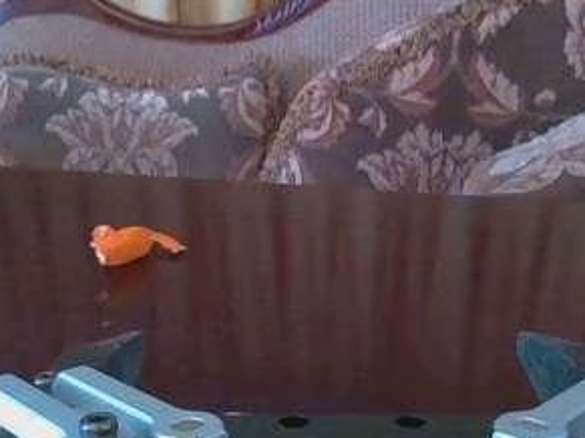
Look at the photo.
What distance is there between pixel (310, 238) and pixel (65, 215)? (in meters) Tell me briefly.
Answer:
I get 0.19 meters.
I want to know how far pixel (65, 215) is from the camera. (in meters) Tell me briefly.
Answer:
I'd say 0.61 meters.
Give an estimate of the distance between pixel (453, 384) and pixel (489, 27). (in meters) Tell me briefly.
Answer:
1.18 meters
